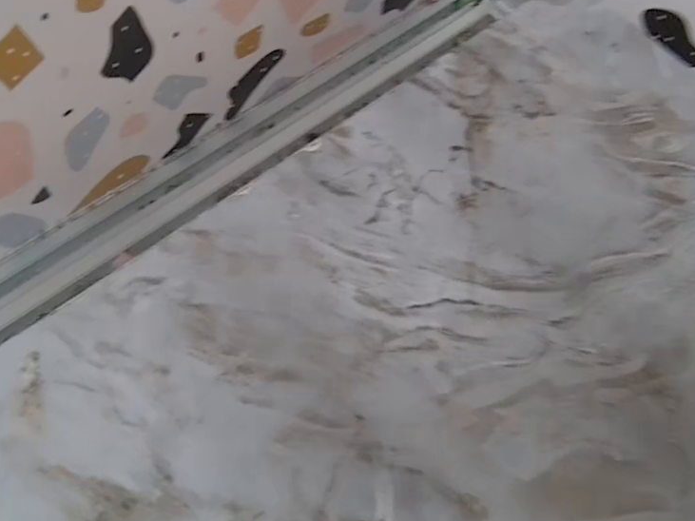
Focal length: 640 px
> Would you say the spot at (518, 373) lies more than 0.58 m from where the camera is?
No
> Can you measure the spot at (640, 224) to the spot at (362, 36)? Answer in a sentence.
The spot at (362, 36) lies at a distance from the spot at (640, 224) of about 0.224 m.
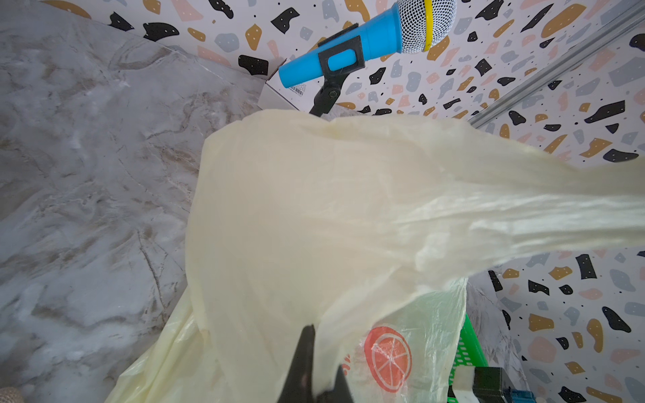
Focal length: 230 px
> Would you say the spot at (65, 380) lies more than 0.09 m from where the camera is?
Yes
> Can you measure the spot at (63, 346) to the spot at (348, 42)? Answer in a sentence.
The spot at (348, 42) lies at a distance from the spot at (63, 346) of about 0.386 m.
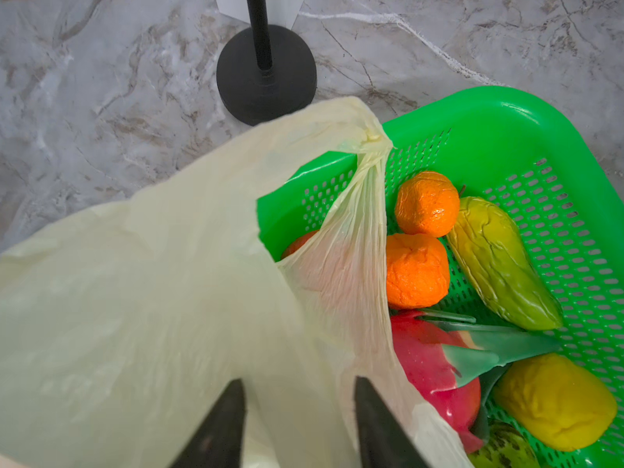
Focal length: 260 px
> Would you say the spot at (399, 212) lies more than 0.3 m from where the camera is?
No
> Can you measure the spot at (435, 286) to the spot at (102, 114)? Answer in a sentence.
The spot at (102, 114) lies at a distance from the spot at (435, 286) of about 0.386 m.
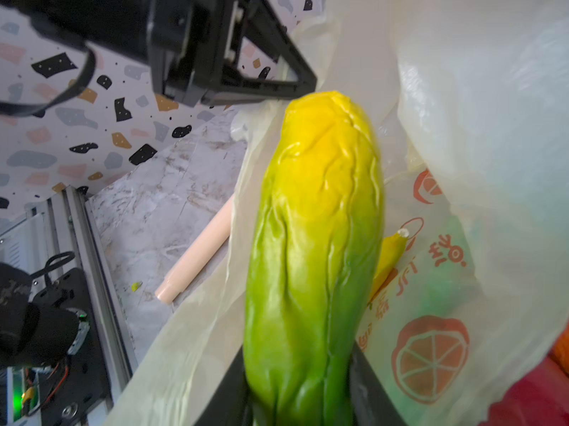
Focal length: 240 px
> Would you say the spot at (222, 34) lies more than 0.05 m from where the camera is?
Yes
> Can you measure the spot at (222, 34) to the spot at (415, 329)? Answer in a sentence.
The spot at (415, 329) lies at a distance from the spot at (222, 34) of about 0.213 m.
